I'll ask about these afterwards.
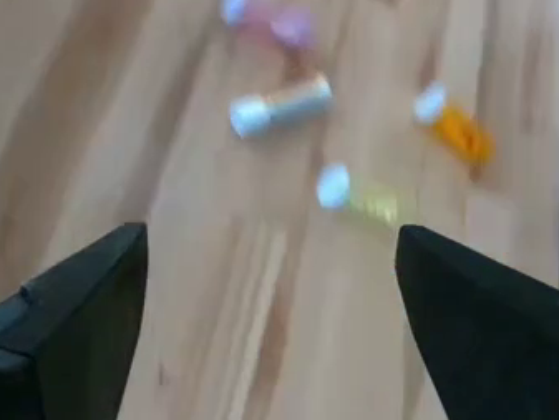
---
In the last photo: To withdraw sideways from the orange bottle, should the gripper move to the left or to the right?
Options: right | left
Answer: left
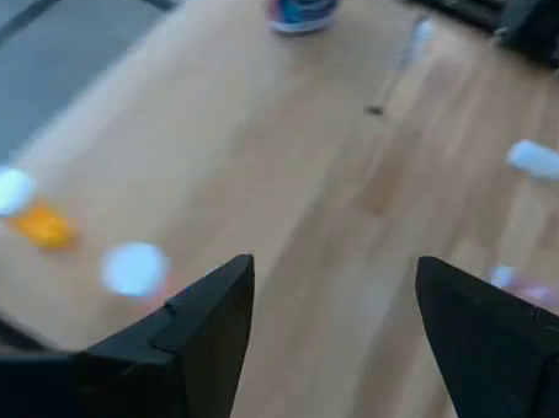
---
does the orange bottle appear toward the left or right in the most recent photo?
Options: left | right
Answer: left
